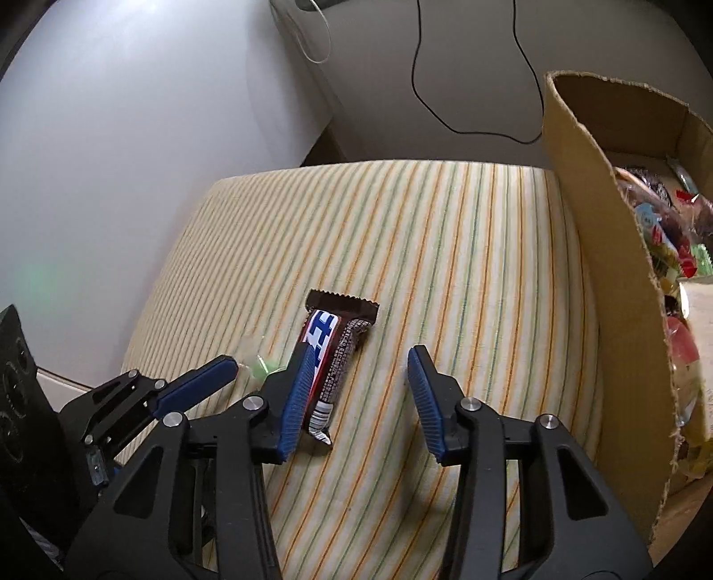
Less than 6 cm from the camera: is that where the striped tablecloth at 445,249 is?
no
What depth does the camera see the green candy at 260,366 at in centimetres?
14.8
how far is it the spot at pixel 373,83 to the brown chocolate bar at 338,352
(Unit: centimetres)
45.6
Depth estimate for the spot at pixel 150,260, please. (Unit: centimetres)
25.1
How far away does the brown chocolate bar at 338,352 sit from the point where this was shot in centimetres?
12.4
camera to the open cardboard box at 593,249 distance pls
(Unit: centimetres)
9.1
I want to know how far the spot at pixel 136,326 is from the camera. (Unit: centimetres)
24.1
